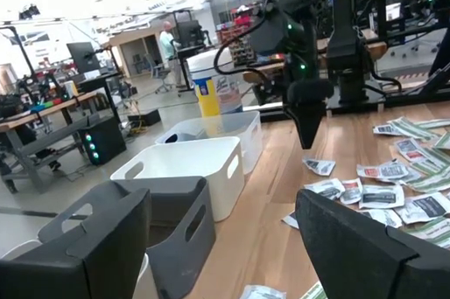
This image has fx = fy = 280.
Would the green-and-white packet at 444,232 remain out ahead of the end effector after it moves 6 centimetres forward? Yes
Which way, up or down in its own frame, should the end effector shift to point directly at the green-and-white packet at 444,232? Down
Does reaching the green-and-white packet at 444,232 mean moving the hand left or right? Right
